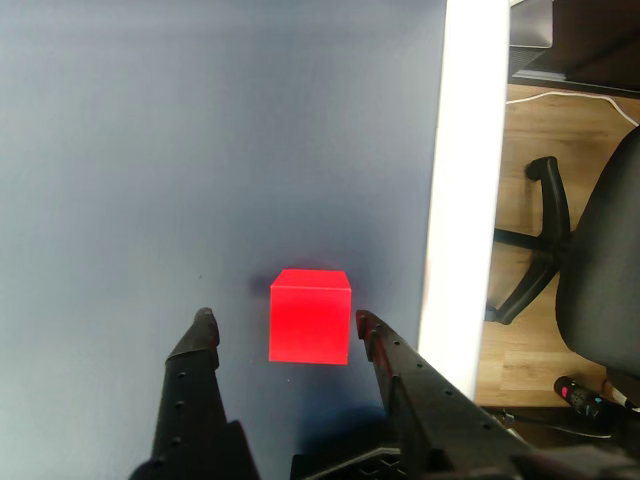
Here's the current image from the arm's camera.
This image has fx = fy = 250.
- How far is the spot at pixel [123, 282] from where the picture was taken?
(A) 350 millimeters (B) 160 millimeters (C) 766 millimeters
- (B)
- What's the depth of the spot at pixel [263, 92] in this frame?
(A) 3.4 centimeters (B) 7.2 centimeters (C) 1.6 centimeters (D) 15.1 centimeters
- (D)
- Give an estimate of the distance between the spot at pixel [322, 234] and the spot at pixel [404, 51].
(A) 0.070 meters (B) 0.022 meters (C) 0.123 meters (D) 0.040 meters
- (C)
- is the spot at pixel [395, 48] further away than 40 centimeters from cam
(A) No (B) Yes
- (A)
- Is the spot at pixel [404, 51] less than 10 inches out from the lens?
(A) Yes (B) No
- (A)
